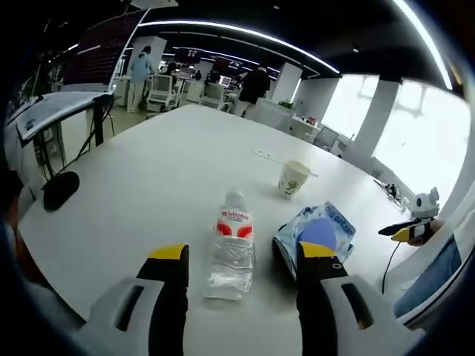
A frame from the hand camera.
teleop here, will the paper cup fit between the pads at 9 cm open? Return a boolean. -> True
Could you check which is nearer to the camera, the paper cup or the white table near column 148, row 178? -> The white table, it seems.
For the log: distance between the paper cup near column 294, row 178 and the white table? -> Roughly 31.6 cm.
